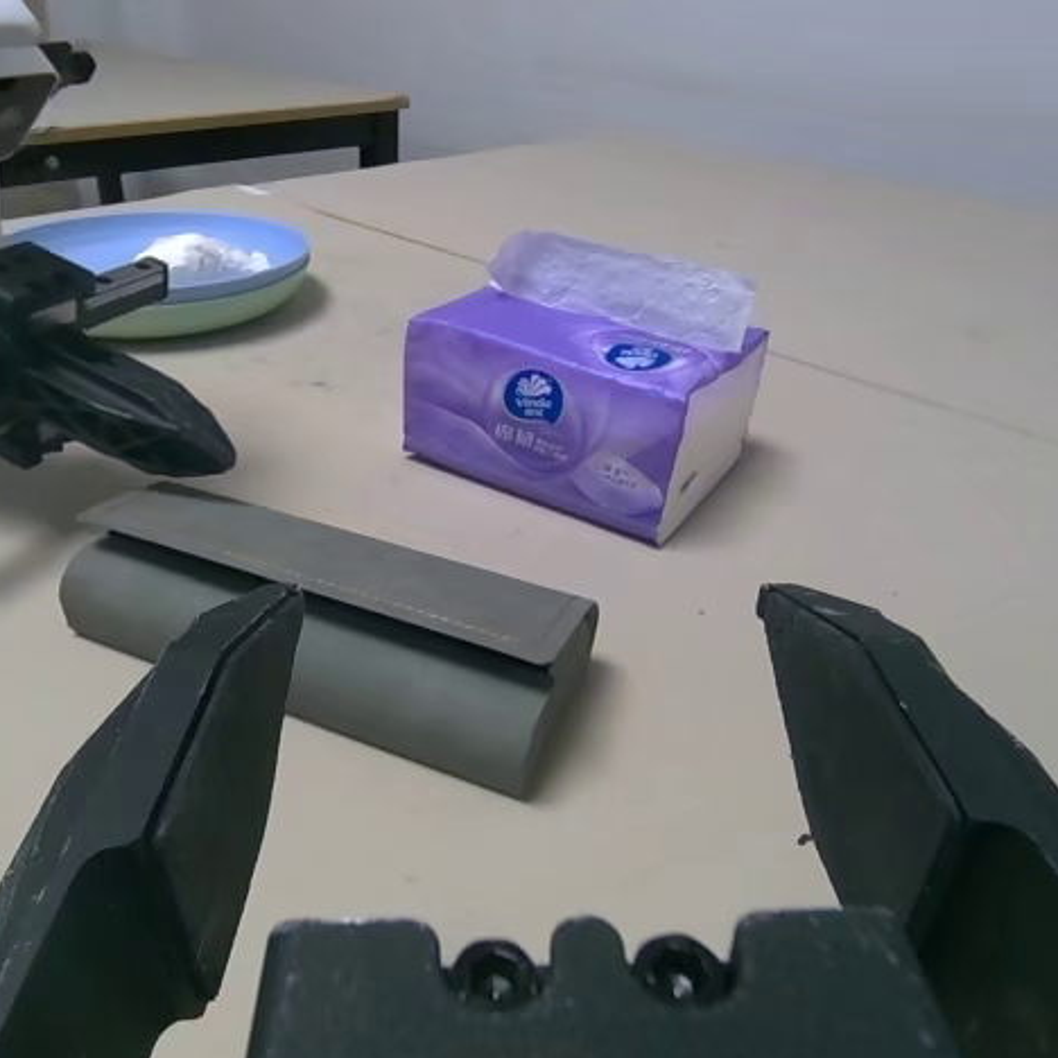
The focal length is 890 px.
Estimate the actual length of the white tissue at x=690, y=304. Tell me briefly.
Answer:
Around 10.6cm long.
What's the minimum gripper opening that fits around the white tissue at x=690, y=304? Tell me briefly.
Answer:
Maybe 2.5cm.
